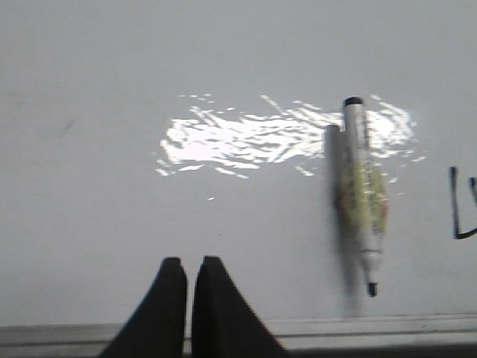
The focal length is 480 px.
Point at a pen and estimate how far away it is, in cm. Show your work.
Pixel: (364, 201)
Edge pixels: (360, 98), (368, 292)
Size in pixels = √((368 - 360)² + (292 - 98)²) = 194 px
Real size ≈ 12.3 cm
Depth = focal length · real size / size in pixels = 480 · 12.3 / 194 = 30.4 cm
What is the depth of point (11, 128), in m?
0.32
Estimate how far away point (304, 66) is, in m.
0.35
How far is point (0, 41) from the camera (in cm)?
33.9
